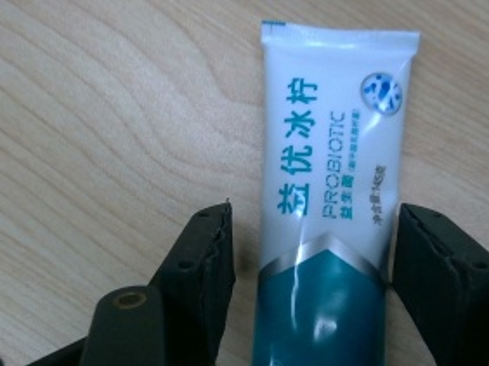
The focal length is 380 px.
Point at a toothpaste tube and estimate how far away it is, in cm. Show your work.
Pixel: (337, 70)
Endpoints: (263, 218), (391, 223)
Size in the image = sqrt((391 - 263)^2 + (223 - 218)^2) = 128 px
Actual size: about 3.2 cm
Distance from the camera = focal length * actual size / size in the image = 380 * 3.2 / 128 = 9.5 cm
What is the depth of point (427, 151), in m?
0.114
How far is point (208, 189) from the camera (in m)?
0.115
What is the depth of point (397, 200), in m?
0.113
